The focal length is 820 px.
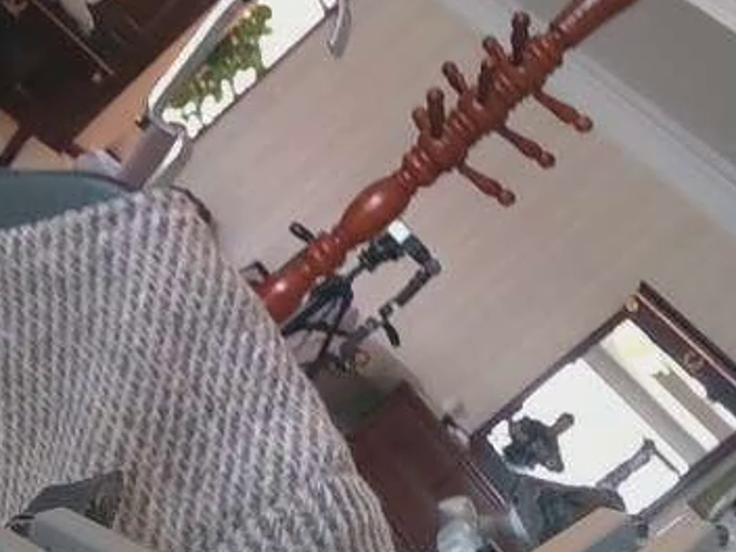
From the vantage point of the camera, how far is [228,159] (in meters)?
4.68

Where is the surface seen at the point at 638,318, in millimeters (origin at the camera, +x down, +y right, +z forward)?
(184, 1133, 3591)

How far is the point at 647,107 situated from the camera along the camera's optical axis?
393.4cm

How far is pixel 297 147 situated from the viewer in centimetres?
455.3

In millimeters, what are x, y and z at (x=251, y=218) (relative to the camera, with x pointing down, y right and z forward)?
(-316, -643, 4483)

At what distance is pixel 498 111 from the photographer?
56.95 inches

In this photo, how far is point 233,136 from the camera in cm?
473.0

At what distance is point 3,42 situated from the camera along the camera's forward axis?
143.16 inches

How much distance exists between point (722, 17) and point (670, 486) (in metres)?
1.76

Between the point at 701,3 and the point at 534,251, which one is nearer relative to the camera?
the point at 701,3

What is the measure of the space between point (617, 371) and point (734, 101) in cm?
114.7

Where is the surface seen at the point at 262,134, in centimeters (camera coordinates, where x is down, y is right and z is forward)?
(-80.4, -60.7, 466.0)

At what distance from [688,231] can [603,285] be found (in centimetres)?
42.5

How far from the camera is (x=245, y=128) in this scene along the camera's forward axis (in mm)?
4721

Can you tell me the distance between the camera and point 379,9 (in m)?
4.71

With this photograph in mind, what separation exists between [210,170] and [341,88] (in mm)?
879

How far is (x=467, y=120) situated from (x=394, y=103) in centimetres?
308.5

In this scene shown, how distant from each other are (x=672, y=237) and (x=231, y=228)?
2.21m

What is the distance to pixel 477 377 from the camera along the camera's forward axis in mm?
3786
